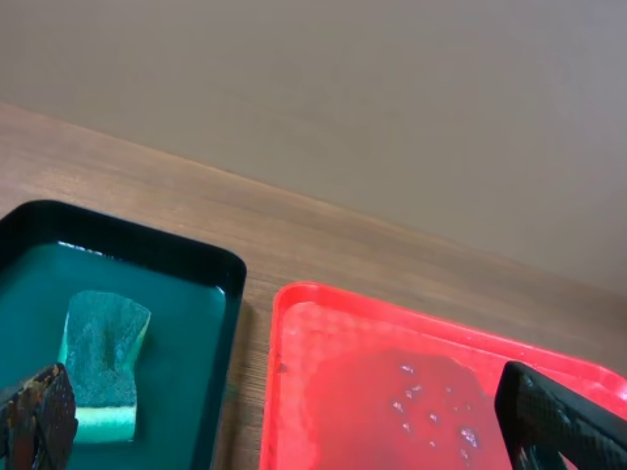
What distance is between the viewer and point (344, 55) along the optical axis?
1.758 ft

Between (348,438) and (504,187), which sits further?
(504,187)

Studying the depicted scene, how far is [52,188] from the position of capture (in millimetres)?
422

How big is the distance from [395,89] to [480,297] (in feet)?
0.950

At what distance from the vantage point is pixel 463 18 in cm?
52.3

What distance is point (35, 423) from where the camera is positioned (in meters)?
0.078

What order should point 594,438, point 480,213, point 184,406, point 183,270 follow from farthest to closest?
1. point 480,213
2. point 183,270
3. point 184,406
4. point 594,438

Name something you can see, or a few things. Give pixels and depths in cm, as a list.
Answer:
- sponge (106,346): 25.4 cm

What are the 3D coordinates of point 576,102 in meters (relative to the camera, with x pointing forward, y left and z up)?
(0.582, -0.349, 0.176)

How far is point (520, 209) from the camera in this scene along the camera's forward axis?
0.661m

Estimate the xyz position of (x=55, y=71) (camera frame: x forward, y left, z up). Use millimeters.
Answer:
(523, 333, 212)

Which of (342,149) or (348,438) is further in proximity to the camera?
(342,149)

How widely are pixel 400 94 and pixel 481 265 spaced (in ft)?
0.910

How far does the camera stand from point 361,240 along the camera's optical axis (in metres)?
0.569

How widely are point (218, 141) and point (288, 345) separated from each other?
0.338 m

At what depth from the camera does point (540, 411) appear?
0.270 feet

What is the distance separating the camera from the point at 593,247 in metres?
0.703

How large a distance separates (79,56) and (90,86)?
3.8 centimetres
